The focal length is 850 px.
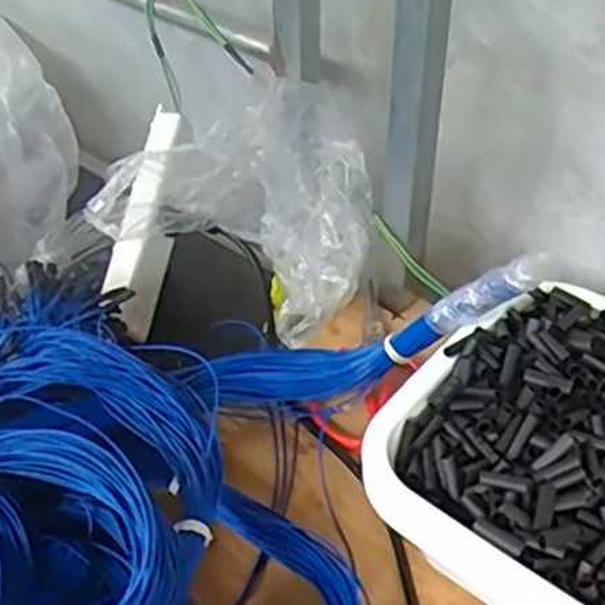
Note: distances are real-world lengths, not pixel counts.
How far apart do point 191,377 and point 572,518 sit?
9.51 inches

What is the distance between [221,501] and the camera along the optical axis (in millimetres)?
494

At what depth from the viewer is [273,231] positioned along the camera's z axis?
0.653m

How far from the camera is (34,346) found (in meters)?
0.546

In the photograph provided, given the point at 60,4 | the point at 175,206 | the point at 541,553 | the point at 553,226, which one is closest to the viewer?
the point at 541,553

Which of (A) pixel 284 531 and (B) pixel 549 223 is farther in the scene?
(B) pixel 549 223

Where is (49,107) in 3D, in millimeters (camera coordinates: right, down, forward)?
(-257, -199, 864)

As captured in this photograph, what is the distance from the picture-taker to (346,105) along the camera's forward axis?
2.315 feet

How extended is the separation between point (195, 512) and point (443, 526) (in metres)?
0.136

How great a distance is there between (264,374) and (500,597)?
0.669ft

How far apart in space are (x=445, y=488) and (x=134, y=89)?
0.656 m

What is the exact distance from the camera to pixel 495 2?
1.886 feet

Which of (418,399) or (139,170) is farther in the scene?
(139,170)

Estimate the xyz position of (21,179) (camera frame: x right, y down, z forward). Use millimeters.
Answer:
(-275, -120, 829)

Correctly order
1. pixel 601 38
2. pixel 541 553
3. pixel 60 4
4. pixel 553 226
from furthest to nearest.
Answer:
pixel 60 4
pixel 553 226
pixel 601 38
pixel 541 553

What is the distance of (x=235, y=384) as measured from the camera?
1.848ft

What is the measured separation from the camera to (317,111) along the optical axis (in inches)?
23.95

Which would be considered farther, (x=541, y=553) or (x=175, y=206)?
(x=175, y=206)

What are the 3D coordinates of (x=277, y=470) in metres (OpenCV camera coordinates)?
(-0.016, 0.109, 0.552)

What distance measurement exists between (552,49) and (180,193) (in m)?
0.302

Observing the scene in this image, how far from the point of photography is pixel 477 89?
24.42 inches

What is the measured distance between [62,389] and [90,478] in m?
0.083

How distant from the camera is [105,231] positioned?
0.669 meters
